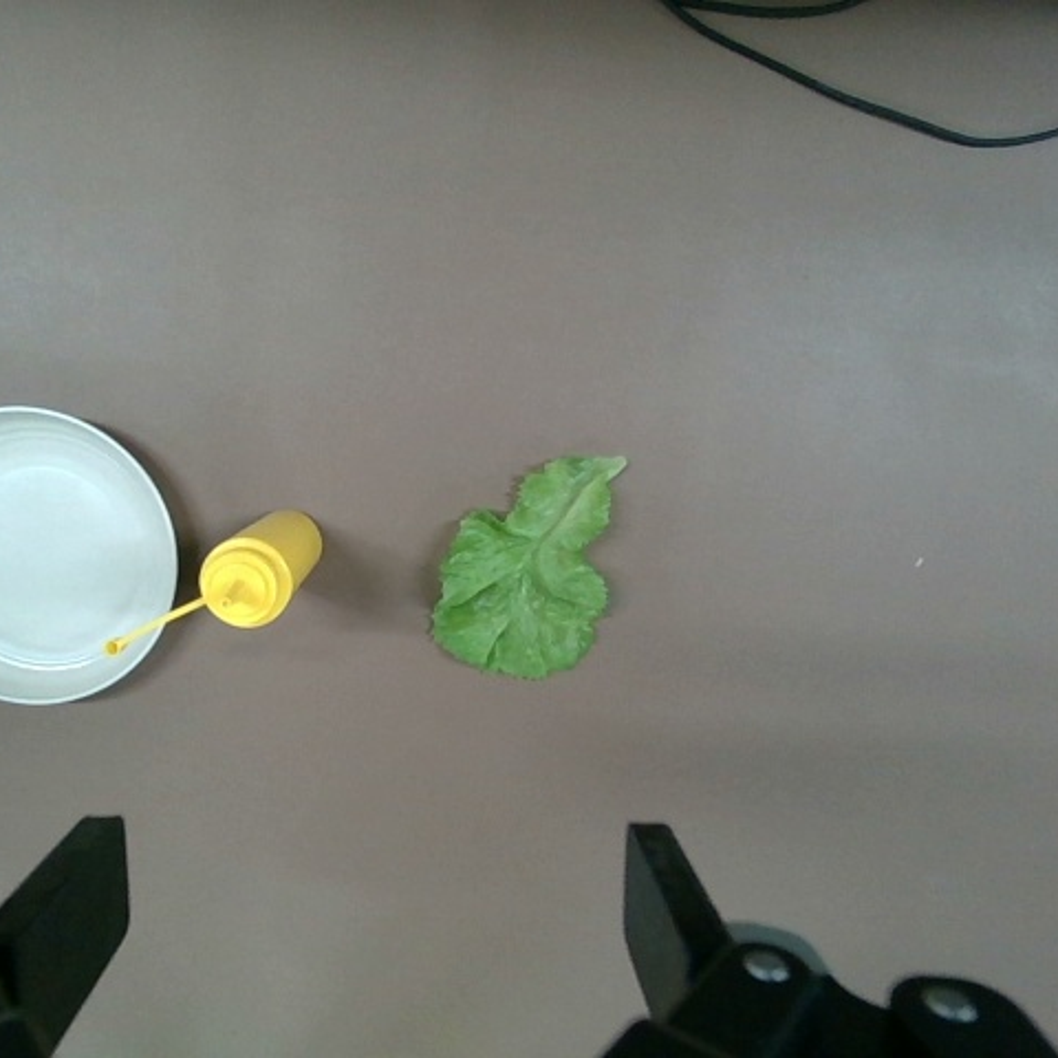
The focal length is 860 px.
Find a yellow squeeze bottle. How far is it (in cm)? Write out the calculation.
Position in the image: (263, 569)
Endpoints: (198, 573), (248, 629)
Apparent size = sqrt((248 - 198)^2 + (629 - 573)^2) = 75 px
Actual size: about 3.8 cm
Distance from the camera = focal length * actual size / apparent size = 860 * 3.8 / 75 = 43.6 cm
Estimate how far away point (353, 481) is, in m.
0.58
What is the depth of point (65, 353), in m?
0.56
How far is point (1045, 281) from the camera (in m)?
0.56
